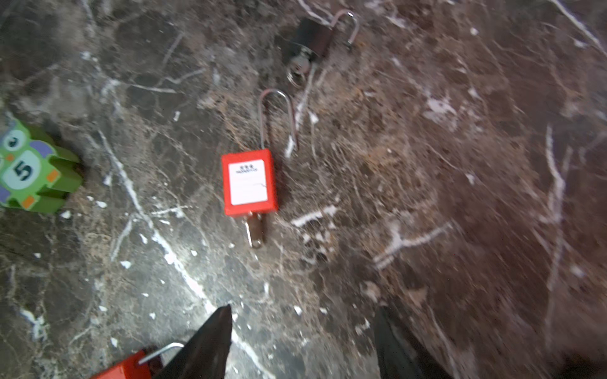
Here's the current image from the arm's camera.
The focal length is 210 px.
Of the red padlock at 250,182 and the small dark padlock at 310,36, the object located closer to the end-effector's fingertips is the red padlock.
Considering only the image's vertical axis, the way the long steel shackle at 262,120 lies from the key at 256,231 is up.
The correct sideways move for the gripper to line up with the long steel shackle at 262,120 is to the left.
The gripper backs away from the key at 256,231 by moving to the right.
